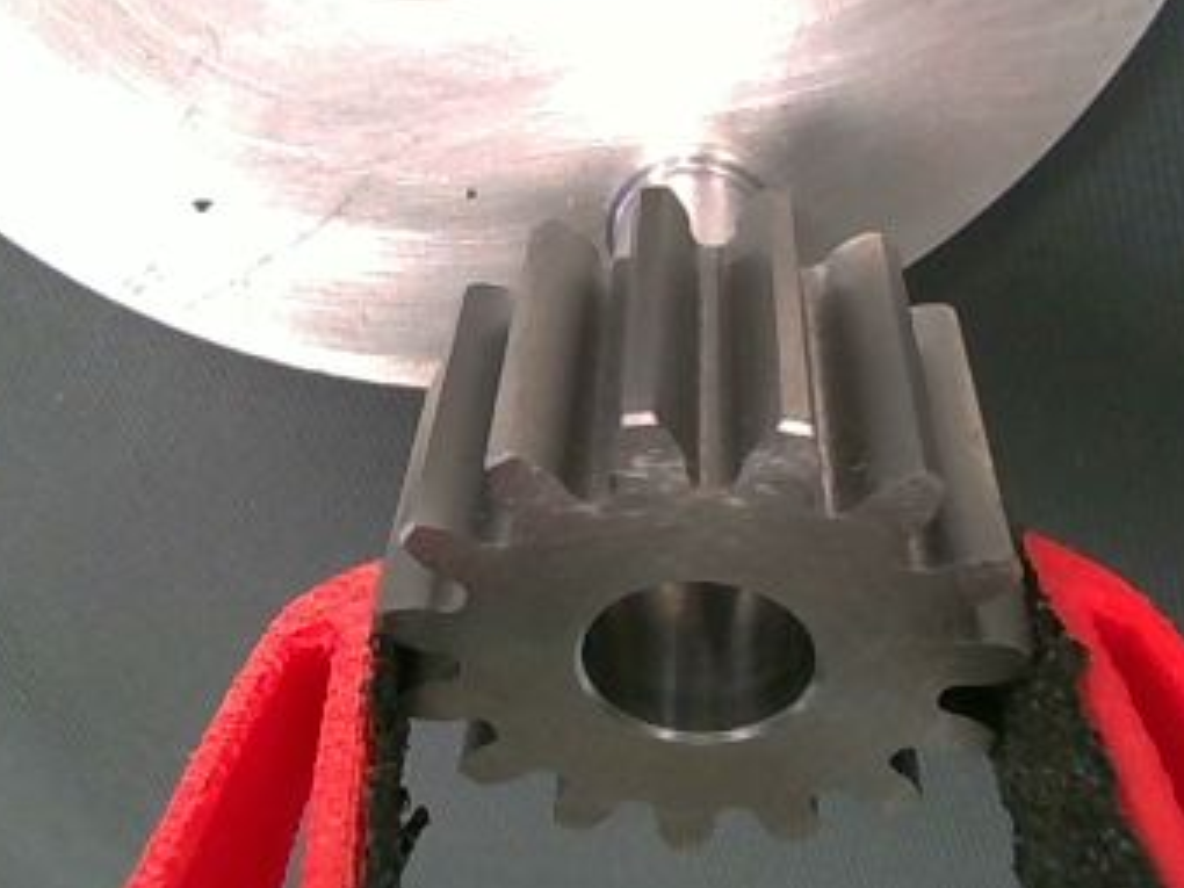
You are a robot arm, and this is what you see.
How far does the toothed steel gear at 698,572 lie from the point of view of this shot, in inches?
3.2 inches
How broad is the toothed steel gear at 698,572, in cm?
3.8 centimeters
